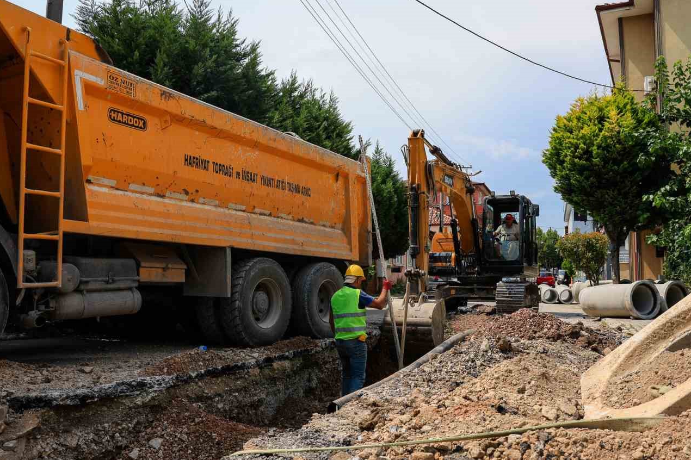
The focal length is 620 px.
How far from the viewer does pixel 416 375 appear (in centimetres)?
568

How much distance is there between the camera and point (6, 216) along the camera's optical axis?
5043mm

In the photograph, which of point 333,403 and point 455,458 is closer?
point 455,458

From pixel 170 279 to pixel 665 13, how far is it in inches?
591

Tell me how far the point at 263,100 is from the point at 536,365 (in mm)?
10372

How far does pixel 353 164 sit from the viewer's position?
30.3 feet

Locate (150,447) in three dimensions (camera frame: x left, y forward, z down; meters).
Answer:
(1.45, 4.64, 1.62)

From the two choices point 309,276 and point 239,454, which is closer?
point 239,454

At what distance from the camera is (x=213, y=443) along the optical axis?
16.1 ft

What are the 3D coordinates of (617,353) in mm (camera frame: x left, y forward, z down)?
(-2165, 4914, 986)

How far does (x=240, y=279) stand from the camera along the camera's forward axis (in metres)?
6.75

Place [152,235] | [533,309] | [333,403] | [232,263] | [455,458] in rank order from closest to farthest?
[455,458]
[333,403]
[152,235]
[232,263]
[533,309]

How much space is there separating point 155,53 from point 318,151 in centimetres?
583

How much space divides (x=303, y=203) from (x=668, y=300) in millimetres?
8633

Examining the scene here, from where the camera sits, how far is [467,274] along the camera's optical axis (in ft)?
42.0

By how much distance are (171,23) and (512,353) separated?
31.1 feet

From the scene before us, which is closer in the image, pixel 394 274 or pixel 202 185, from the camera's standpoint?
pixel 202 185

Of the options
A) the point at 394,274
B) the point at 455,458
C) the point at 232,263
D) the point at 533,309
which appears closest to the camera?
the point at 455,458

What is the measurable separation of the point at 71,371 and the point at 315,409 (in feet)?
9.32

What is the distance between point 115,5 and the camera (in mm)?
12273

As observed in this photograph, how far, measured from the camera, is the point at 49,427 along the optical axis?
4138 millimetres

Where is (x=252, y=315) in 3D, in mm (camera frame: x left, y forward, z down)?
(1039, 6943, 950)

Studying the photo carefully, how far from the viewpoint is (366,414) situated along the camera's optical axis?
450cm
